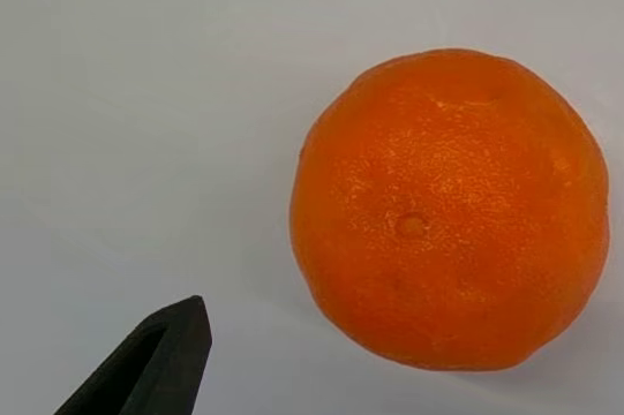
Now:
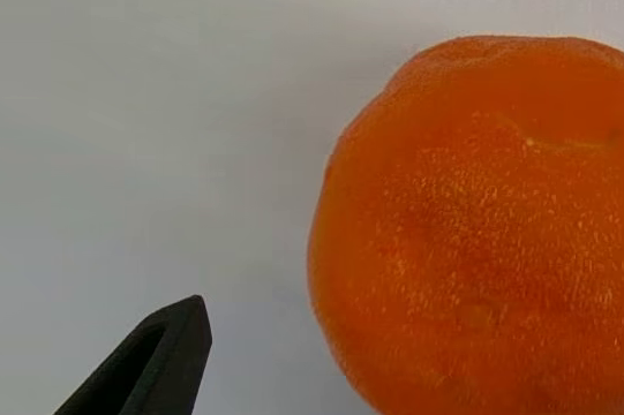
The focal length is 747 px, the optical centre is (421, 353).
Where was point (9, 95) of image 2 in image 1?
[40, 161]
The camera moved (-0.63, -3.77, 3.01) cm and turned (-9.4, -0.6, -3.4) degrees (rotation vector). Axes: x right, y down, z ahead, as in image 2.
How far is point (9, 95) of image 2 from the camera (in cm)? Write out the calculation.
Same point in image 1: (40, 161)
Lens distortion: small
With the camera's turn undone = (40, 161) rotated by (9.4, 0.6, 3.4) degrees = (43, 1)
Shift in y = 1 − 95 = -94 px
Pixels from centre = 1 − 353 = -352 px
Depth = (focal length × move down − pixels from centre × move ahead) / shift = (747 × (-3.77) − (-352) × 3.01) / (-94) = (-2816.19 − (-1059.52)) / (-94) = -1756.67 / (-94) = 18.7 cm
